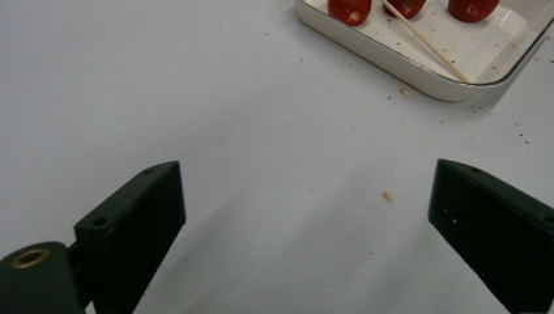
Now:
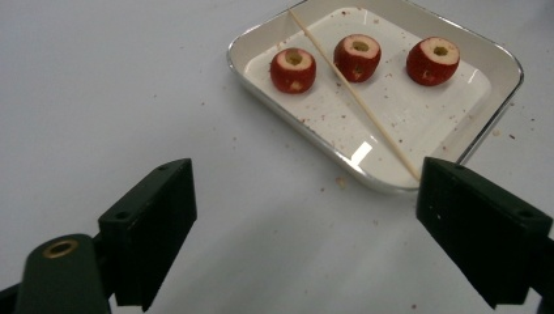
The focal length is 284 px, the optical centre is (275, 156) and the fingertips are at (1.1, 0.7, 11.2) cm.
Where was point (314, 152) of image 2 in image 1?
[375, 70]
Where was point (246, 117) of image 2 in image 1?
[308, 44]
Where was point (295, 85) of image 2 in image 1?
[354, 16]
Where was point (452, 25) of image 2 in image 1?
out of view
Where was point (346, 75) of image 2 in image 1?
[398, 8]
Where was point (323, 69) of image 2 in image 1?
[374, 7]
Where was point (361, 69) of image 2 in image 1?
[411, 4]
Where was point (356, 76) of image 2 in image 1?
[406, 10]
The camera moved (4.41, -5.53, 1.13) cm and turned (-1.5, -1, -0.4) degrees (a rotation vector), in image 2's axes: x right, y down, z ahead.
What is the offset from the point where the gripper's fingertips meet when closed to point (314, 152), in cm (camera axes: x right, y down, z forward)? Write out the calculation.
Match in image 1: (375, 70)
Lens distortion: small
With the camera's turn undone = (375, 70) rotated by (1.5, 1, 0.4) degrees = (382, 62)
Disparity in y = 62 − 152 = -90 px
Pixels from centre = 62 − 156 = -94 px
Depth = (focal length × move down − pixels from centre × move ahead) ÷ disparity = (284 × (-5.53) − (-94) × 1.13) ÷ (-90) = (-1570.52 − (-106.22)) ÷ (-90) = -1464.3 ÷ (-90) = 16.3 cm
Right of the camera = (x − centre x) × depth ÷ focal length = (314 − 275) × 16.3 ÷ 284 = 2.2 cm
Down from the camera = (y − centre y) × depth ÷ focal length = (152 − 156) × 16.3 ÷ 284 = -0.2 cm
Offset = (right, down, depth) − fingertips = (2.2, -0.2, 16.3) − (1.1, 0.7, 11.2) = (1.1, -0.9, 5.1) cm
Is that point where the fingertips would close? no
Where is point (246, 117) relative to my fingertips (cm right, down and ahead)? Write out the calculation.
Match in image 1: (308, 44)
Lens distortion: small
With the camera's turn undone = (308, 44) rotated by (1.5, 1, 0.4) degrees = (314, 35)
Disparity in y = 35 − 117 = -82 px
Pixels from centre = 35 − 156 = -121 px
Depth = (focal length × move down − pixels from centre × move ahead) ÷ disparity = (284 × (-5.53) − (-121) × 1.13) ÷ (-82) = (-1570.52 − (-136.73)) ÷ (-82) = -1433.79 ÷ (-82) = 17.5 cm
Right of the camera = (x − centre x) × depth ÷ focal length = (246 − 275) × 17.5 ÷ 284 = -1.8 cm
Down from the camera = (y − centre y) × depth ÷ focal length = (117 − 156) × 17.5 ÷ 284 = -2.4 cm
Offset = (right, down, depth) − fingertips = (-1.8, -2.4, 17.5) − (1.1, 0.7, 11.2) = (-2.9, -3.1, 6.3) cm
Is that point where the fingertips would close? no
